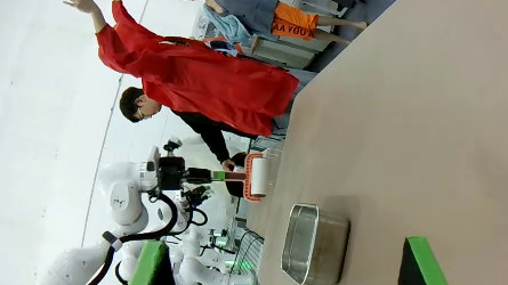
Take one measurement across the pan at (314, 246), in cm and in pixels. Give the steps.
Real span ≈ 11.0 cm
Edge pixels: (307, 284), (322, 211)
Span in the image = √((322 - 307)² + (284 - 211)²) = 75 px
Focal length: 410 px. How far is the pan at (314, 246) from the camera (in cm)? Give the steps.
Distance from the camera = focal length × real span / span in the image = 410 × 11.0 / 75 = 60.1 cm
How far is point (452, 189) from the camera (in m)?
0.381
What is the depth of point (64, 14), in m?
4.161
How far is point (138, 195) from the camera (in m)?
1.008
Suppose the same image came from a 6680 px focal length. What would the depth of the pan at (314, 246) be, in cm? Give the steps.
Distance from the camera = focal length × real span / span in the image = 6680 × 11.0 / 75 = 979.7 cm
